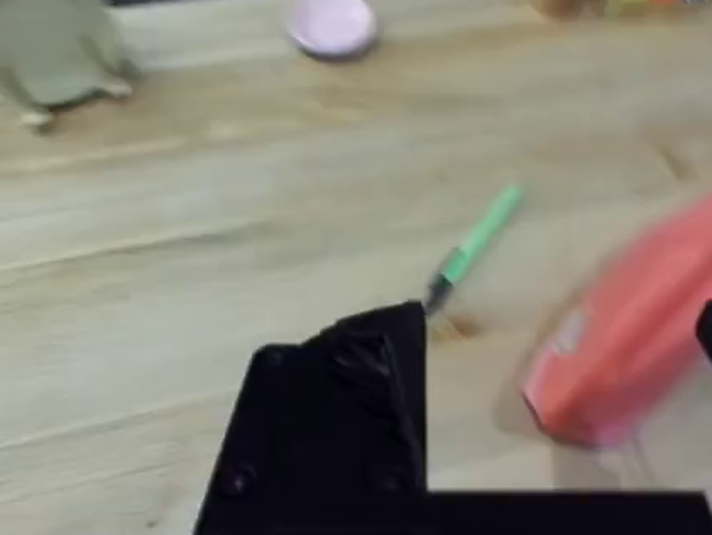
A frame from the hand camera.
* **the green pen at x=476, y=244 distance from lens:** 49.1 cm
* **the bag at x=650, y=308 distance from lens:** 38.3 cm
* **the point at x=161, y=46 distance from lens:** 61.0 cm
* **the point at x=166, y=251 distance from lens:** 51.0 cm
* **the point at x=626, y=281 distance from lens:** 41.1 cm
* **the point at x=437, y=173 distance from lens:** 53.2 cm
